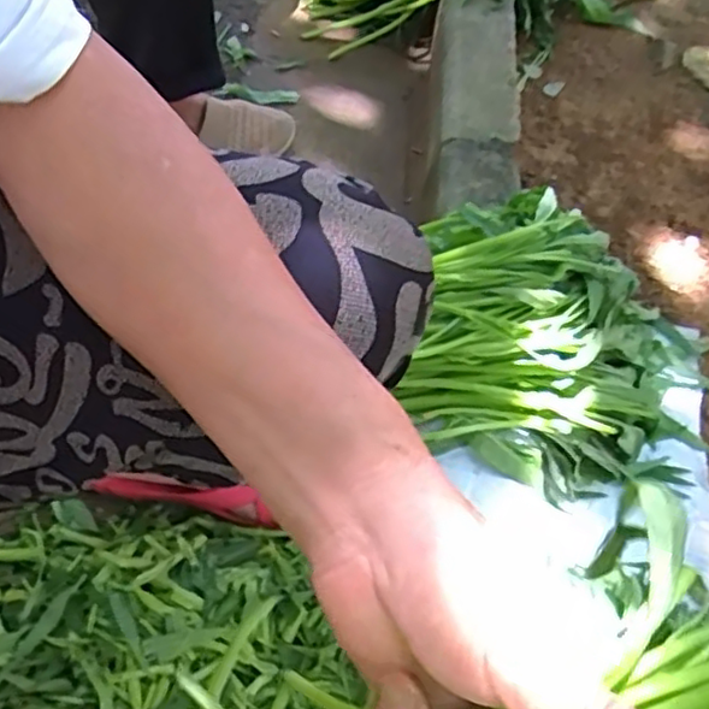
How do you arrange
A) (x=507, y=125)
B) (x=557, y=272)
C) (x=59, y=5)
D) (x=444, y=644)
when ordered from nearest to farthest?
(x=444, y=644)
(x=59, y=5)
(x=557, y=272)
(x=507, y=125)

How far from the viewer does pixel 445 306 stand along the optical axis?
0.62m

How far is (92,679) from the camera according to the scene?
2.049 feet

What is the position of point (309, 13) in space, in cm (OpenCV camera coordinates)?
(-6.4, -49.1, 105.1)

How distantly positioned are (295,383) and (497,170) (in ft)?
2.01

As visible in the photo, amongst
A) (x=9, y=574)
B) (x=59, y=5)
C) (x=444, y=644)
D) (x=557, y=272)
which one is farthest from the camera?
(x=9, y=574)

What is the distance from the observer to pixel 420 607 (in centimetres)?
23.5

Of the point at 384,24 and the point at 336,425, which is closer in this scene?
the point at 336,425

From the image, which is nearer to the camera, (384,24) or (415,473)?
(415,473)

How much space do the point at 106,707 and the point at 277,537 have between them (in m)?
0.20

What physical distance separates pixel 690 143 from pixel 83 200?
0.90 meters

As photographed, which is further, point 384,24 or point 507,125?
point 384,24

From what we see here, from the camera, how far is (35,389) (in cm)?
33.9

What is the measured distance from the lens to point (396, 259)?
33.7 cm

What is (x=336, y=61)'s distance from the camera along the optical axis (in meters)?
1.03

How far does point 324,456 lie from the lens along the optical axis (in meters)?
0.26

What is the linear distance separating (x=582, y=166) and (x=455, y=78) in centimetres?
18.8

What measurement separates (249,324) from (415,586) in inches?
4.04

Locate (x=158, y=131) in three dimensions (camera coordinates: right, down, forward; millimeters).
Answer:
(-77, -87, 285)

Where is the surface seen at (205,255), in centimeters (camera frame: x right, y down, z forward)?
(-5.5, -3.6, 27.2)

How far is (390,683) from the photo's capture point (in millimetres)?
265

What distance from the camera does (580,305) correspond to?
2.074 ft

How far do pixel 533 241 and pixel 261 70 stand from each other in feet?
1.77
